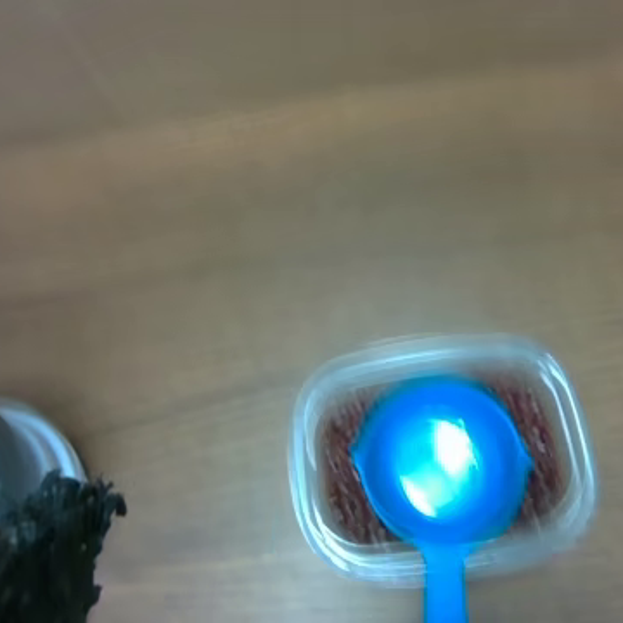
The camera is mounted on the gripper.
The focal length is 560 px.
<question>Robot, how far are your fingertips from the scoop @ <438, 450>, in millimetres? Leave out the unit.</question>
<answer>210</answer>
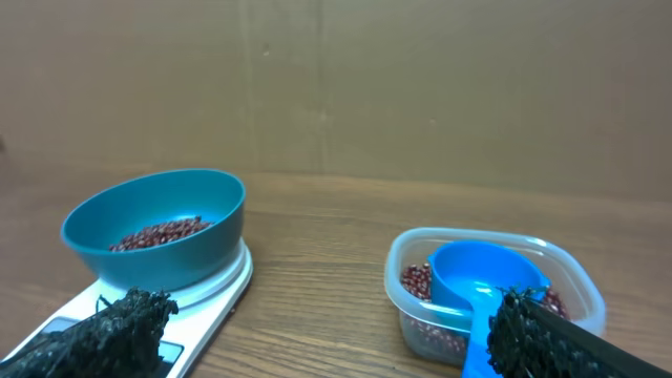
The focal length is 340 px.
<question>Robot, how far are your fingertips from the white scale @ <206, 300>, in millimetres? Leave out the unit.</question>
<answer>267</answer>
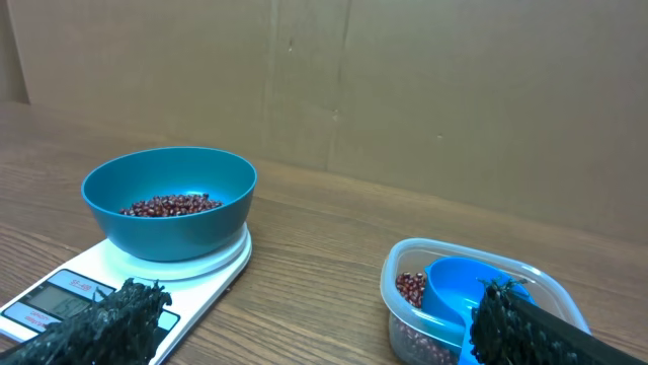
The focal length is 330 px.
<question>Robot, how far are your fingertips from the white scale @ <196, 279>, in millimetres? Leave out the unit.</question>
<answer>261</answer>
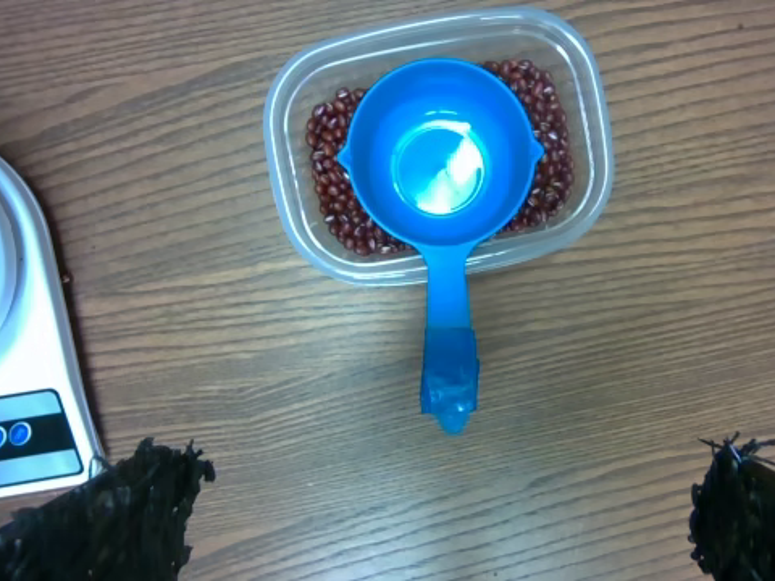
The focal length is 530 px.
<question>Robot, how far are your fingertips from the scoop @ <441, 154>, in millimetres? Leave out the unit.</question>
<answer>209</answer>
